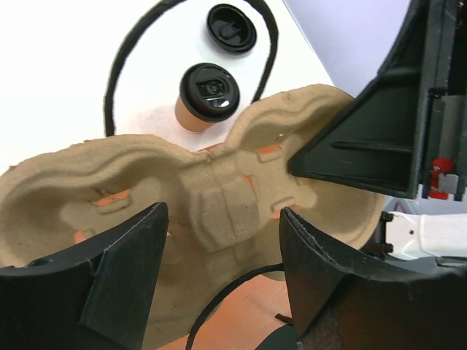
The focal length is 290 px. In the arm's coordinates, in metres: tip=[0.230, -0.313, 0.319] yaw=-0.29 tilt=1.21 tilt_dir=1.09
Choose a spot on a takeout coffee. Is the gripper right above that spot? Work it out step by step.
Takeout coffee: at (208, 90)
Where the gripper would land: (134, 240)
Offset right in the picture ~ 0.060 m
Offset up in the picture ~ 0.196 m
Picture right, in the arm's axes = (cos(yaw), sin(yaw)) = (cos(-0.29), sin(-0.29)) = (0.958, -0.286)
Picture up, in the arm's axes = (-sin(yaw), cos(yaw)) = (0.286, 0.958)
Move = offset right * picture right + offset up * picture up = 0.060 * (0.958, -0.286) + 0.196 * (0.286, 0.958) = (0.114, 0.171) m
New position = tip + move = (0.230, -0.313) + (0.114, 0.171) = (0.344, -0.142) m
Length of the move = sqrt(0.114**2 + 0.171**2) = 0.206 m
Lined up (within 0.02 m)? 0.206 >= 0.02, so no
